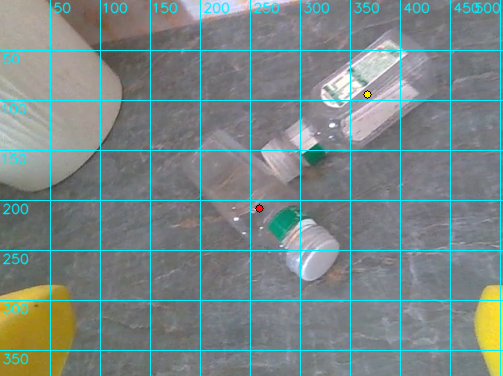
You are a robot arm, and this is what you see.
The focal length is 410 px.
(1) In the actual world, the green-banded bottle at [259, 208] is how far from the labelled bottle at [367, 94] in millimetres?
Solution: 129 mm.
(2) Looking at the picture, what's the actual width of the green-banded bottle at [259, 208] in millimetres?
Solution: 59 mm.
